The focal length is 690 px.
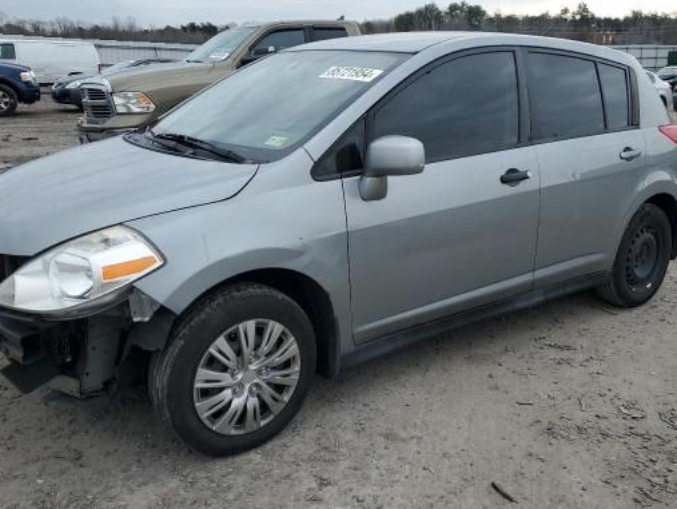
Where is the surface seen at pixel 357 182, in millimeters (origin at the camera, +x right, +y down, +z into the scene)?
(85, -326, 3121)

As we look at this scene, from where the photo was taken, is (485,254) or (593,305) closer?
(485,254)

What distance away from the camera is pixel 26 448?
3.05m

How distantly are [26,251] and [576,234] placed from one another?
9.71ft

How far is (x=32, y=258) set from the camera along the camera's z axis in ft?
8.70

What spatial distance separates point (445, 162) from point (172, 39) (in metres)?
51.5

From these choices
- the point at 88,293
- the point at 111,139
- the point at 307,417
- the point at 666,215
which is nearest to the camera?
the point at 88,293

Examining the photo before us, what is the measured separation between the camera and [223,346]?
2.82 meters

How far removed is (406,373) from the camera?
12.3 ft

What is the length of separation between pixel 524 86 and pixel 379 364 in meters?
1.74

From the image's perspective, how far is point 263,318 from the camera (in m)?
2.89

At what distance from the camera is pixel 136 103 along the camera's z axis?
763 centimetres

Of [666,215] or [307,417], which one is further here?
[666,215]

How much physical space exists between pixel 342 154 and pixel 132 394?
5.21 ft

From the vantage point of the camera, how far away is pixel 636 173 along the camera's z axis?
4332 millimetres

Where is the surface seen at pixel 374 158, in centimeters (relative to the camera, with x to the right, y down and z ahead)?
(16, -42, 299)

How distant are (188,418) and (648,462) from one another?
1947 mm

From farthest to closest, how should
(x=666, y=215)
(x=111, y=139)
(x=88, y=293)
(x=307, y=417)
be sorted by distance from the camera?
(x=666, y=215), (x=111, y=139), (x=307, y=417), (x=88, y=293)

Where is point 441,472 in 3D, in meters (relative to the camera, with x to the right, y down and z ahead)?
(0.43, 0.91, 2.91)

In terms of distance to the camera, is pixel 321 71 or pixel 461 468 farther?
pixel 321 71

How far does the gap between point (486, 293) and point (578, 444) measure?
0.93 meters

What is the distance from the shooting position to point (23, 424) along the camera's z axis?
10.6ft

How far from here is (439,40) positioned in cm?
361
